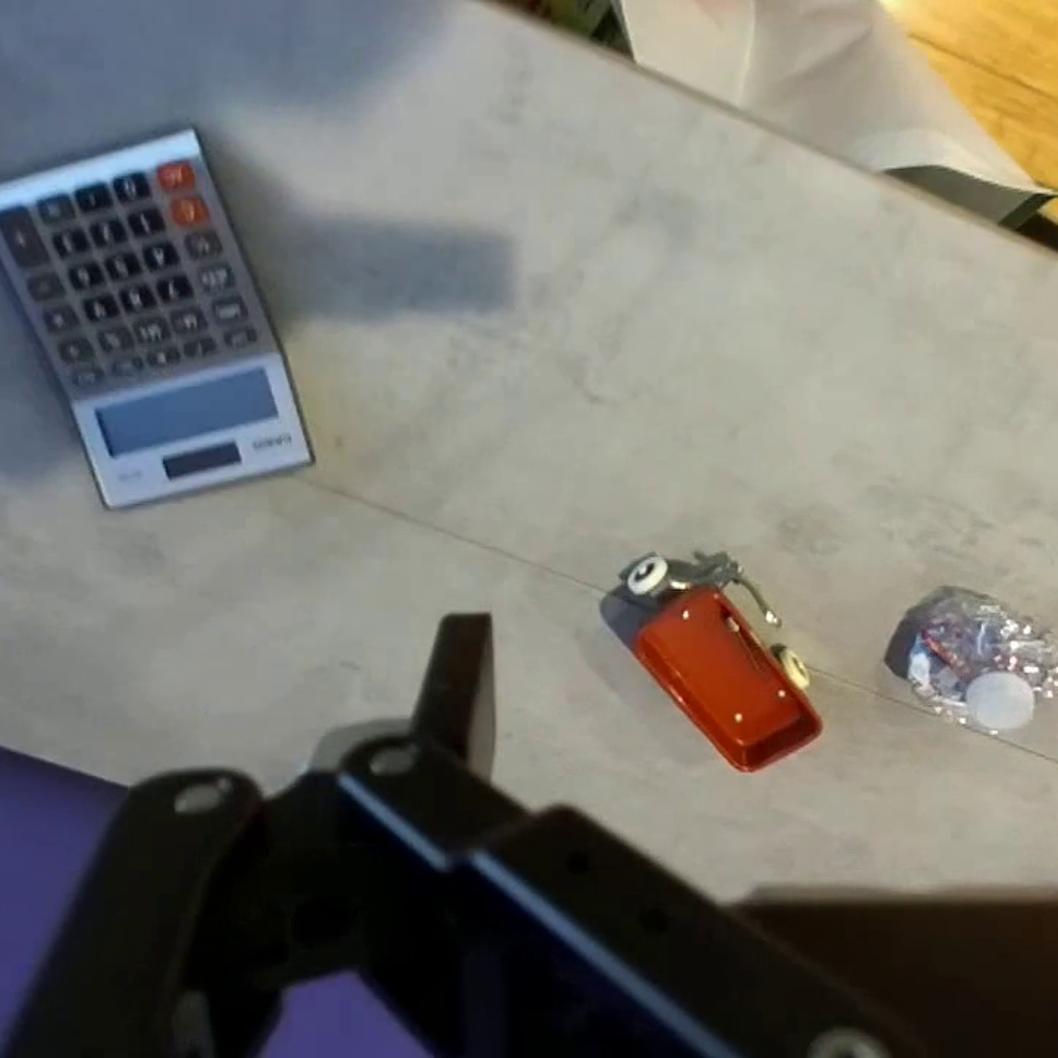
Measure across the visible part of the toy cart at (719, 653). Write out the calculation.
Real size: about 11.9 cm
Opposite edges: (647, 555), (791, 750)
Size in pixels = sqrt((791 - 647)^2 + (750 - 555)^2) = 242 px
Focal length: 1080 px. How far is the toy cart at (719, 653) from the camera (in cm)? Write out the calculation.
Depth = focal length * real size / size in pixels = 1080 * 11.9 / 242 = 53.1 cm
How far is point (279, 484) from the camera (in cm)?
50.7
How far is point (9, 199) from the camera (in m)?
0.436
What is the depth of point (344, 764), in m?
0.115
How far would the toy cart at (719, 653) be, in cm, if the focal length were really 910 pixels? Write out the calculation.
Depth = focal length * real size / size in pixels = 910 * 11.9 / 242 = 44.7 cm
